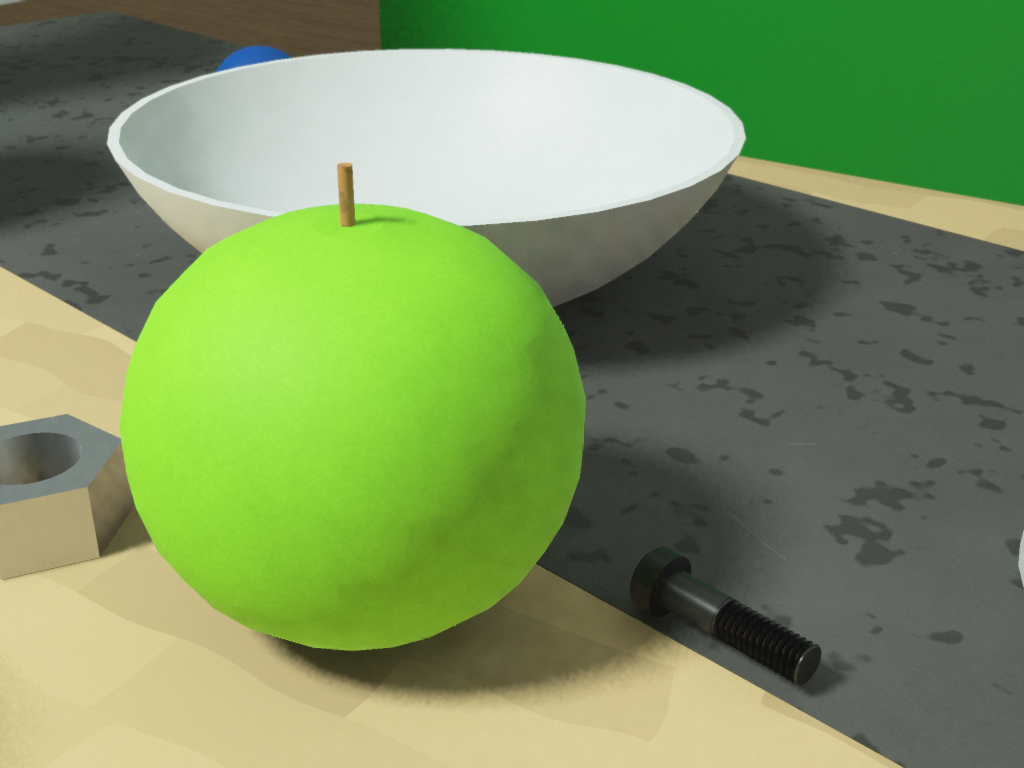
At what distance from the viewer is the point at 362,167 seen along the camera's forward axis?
1.392 ft

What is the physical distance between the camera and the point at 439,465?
0.184 m

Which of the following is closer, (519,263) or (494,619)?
(494,619)

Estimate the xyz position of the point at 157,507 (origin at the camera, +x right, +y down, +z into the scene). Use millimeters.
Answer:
(-56, 20, 194)

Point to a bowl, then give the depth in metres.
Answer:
[441, 151], 0.432 metres

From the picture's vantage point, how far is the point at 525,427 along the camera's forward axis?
0.631ft

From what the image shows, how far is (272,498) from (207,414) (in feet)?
0.053

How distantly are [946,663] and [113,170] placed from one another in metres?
0.362

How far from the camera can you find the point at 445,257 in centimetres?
19.8

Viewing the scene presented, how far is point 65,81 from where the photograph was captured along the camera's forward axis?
0.587 meters

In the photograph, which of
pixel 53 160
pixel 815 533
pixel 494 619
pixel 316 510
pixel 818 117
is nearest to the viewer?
pixel 316 510

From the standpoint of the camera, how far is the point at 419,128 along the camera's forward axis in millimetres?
434

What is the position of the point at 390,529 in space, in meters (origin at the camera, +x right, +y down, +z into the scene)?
(-0.018, 0.022, 0.183)

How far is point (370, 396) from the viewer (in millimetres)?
180

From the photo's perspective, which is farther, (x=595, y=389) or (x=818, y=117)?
(x=818, y=117)

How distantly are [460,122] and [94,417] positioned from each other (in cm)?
19.0

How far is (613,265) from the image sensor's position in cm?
31.6

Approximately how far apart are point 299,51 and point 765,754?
463.6 cm
